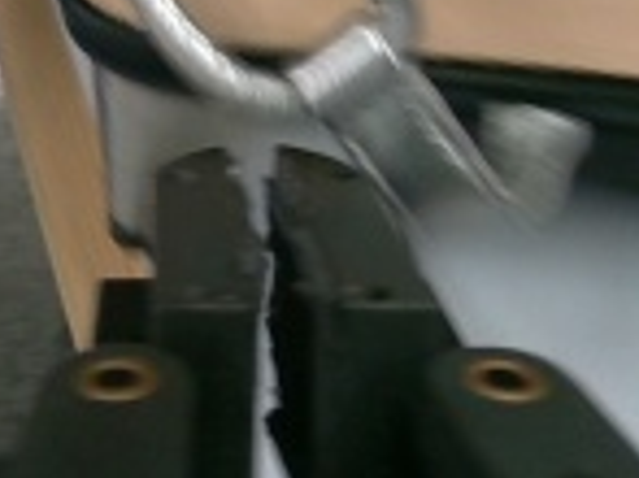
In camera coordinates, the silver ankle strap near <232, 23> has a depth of 93 mm.
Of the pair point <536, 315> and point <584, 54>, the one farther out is point <536, 315>.
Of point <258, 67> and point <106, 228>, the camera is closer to point <258, 67>.
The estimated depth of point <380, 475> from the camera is 81 mm.
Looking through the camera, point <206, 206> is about 91 mm away.
